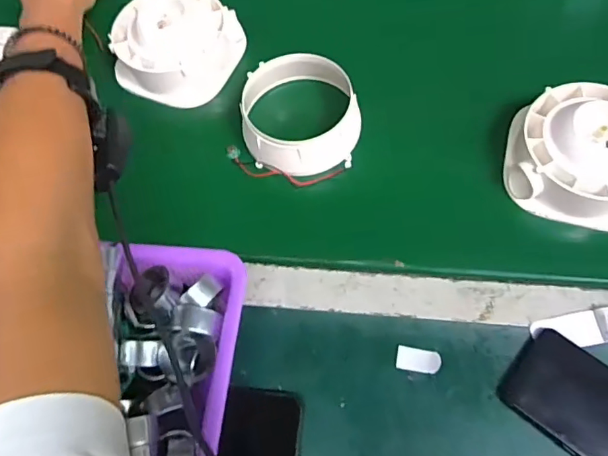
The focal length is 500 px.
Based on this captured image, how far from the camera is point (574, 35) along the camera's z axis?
725 mm

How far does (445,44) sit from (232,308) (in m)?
0.579

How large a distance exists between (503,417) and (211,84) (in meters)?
0.438

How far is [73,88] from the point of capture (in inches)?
14.45

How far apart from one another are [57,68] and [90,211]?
11.4 centimetres

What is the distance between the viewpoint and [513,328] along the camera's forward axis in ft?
1.409

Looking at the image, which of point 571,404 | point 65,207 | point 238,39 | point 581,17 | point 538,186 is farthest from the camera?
point 581,17

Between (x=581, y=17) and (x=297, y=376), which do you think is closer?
(x=297, y=376)

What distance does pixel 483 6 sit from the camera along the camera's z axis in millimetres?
702

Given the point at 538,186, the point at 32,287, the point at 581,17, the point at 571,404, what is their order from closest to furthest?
1. the point at 32,287
2. the point at 571,404
3. the point at 538,186
4. the point at 581,17

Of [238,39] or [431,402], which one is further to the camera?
[238,39]

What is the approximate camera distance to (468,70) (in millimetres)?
760

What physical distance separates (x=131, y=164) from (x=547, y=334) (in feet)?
1.460

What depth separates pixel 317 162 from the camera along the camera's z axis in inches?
19.60

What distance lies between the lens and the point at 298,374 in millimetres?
434

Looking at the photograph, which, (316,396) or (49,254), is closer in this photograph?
(49,254)

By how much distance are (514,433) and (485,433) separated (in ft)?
0.073

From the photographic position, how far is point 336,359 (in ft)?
1.421

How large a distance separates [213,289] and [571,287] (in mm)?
310

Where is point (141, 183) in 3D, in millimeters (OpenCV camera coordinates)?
(-180, -51, 564)

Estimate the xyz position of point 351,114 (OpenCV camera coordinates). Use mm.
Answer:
(49, -115, 496)

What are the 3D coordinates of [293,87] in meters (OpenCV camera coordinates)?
(-0.010, -0.156, 0.542)

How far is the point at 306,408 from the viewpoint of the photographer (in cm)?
42.2
